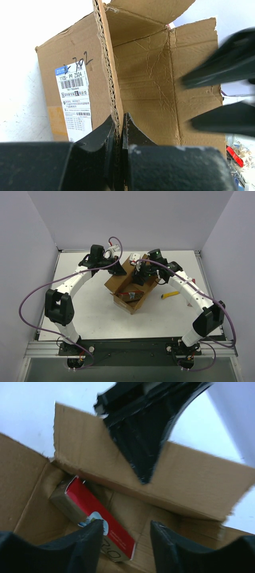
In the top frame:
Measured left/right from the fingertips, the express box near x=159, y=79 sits 0.062m right.
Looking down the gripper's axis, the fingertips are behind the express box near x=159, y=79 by 0.120m.
